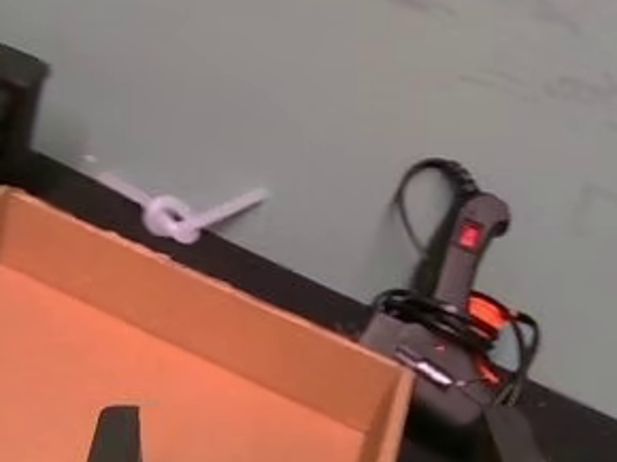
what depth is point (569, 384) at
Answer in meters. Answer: 0.440 m
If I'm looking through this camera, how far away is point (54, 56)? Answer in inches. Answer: 18.3 in
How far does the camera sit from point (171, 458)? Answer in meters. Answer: 0.326 m
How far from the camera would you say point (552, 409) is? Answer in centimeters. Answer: 43.1 cm
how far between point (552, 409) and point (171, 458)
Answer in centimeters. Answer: 20.4 cm
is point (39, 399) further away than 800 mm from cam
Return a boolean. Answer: false
